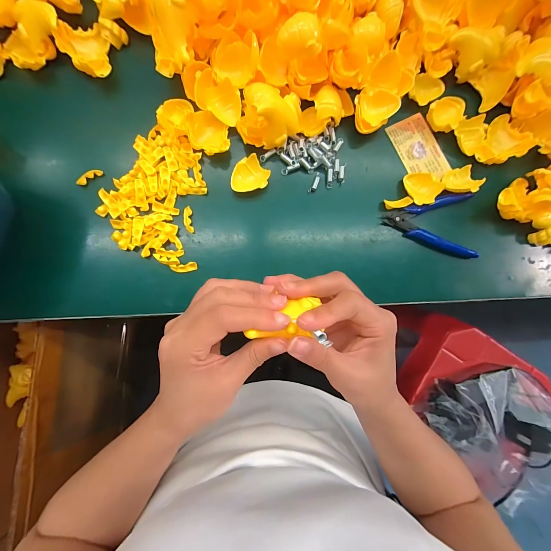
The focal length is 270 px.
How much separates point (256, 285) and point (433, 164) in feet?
0.973

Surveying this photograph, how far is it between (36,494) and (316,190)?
1.611 feet

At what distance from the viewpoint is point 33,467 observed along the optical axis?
12.38 inches

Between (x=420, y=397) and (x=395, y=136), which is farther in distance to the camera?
(x=420, y=397)

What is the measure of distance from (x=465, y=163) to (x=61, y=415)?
61.5cm

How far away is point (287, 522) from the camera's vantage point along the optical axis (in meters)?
0.185

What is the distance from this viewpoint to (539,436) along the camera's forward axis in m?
0.512

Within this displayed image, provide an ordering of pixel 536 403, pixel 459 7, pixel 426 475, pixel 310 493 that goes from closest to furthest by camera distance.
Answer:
pixel 310 493, pixel 426 475, pixel 459 7, pixel 536 403

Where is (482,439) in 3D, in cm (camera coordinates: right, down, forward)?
(38.2, 30.2, 50.2)

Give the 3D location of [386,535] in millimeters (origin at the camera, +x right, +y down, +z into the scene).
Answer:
(74, 173, 181)

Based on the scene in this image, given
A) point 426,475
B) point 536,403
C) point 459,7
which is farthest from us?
point 536,403

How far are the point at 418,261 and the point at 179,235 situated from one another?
11.49 inches

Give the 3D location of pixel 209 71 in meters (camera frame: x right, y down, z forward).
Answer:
(-0.075, -0.230, 0.305)

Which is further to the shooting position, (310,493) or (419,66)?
(419,66)

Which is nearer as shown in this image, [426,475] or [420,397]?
[426,475]

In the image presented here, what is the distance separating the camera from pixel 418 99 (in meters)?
0.339

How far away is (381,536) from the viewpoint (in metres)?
0.180

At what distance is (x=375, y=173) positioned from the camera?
1.106 feet

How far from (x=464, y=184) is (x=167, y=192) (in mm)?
353

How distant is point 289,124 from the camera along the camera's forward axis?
30.2cm

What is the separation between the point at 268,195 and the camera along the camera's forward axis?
328 mm

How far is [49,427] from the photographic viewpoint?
0.339 meters

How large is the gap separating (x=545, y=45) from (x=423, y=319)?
0.524 m
